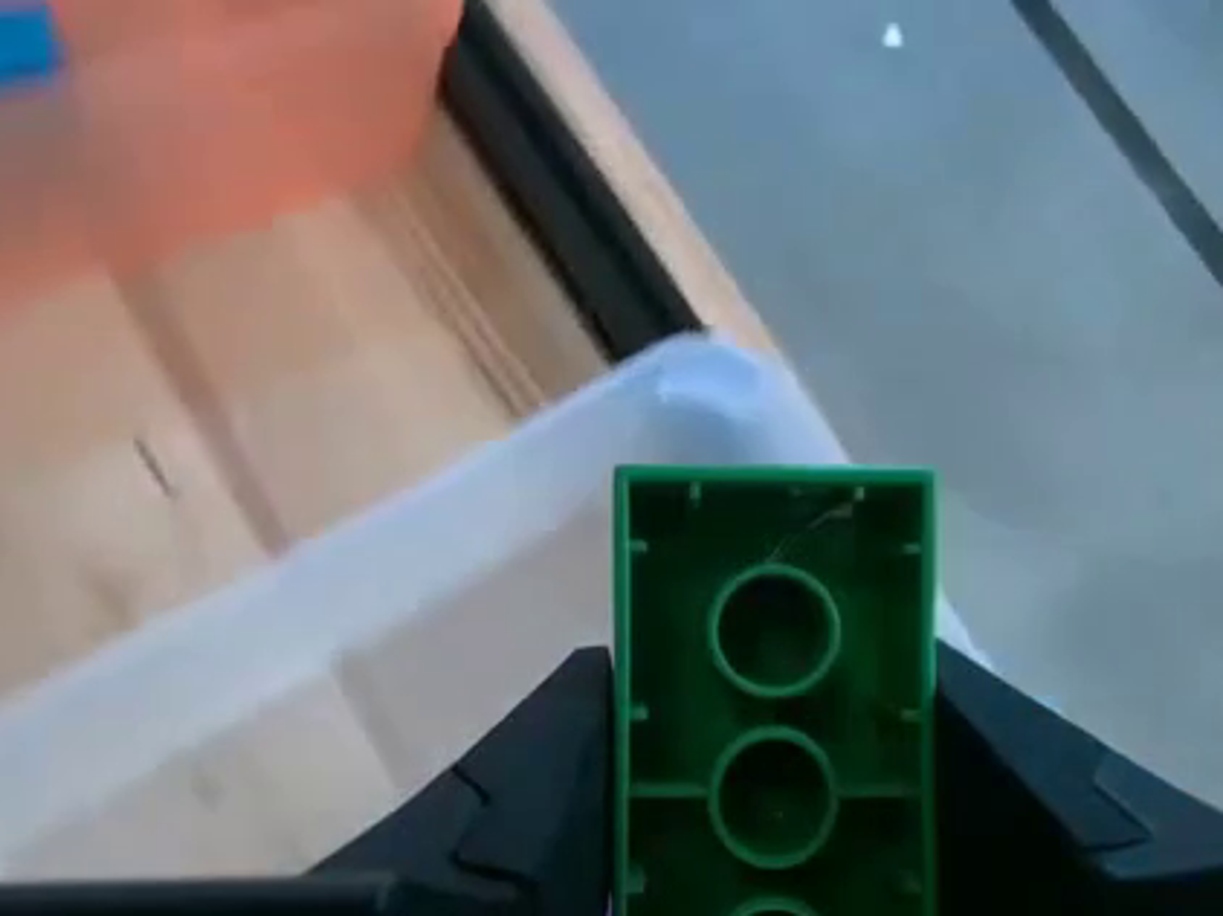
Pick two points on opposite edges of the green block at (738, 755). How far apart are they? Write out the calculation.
Physical size ≈ 3.0 cm
Edges: (618, 755), (931, 755)
Size in the image = 931 - 618 = 313 px
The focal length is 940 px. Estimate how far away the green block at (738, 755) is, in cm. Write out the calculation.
Distance from the camera = focal length × physical size / size in the image = 940 × 3.0 / 313 = 9.0 cm
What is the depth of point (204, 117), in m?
0.19
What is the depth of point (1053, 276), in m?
1.34
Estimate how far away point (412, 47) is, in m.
0.21
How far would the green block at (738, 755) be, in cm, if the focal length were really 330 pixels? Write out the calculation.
Distance from the camera = focal length × physical size / size in the image = 330 × 3.0 / 313 = 3.2 cm
